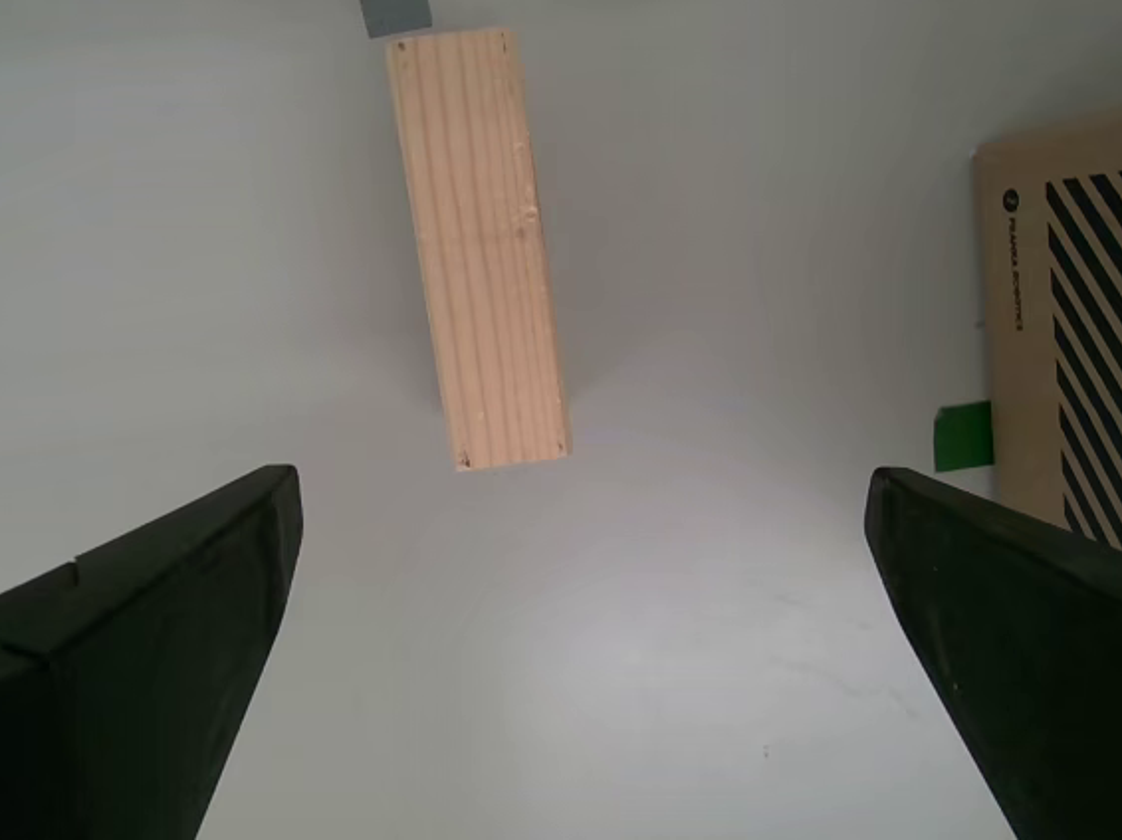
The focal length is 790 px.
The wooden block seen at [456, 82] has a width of 3.3 cm.
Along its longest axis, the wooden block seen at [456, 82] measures 12.0 cm.
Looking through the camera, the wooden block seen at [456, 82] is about 21.1 cm away.
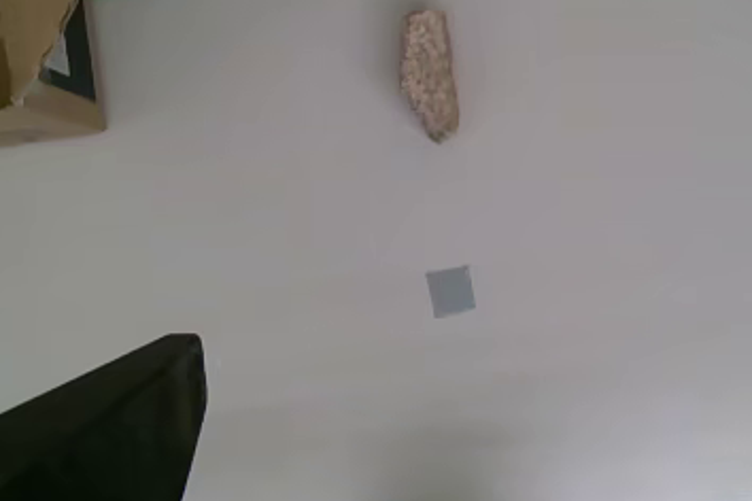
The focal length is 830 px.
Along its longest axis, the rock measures 6.8 cm.
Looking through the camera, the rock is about 42.4 cm away.
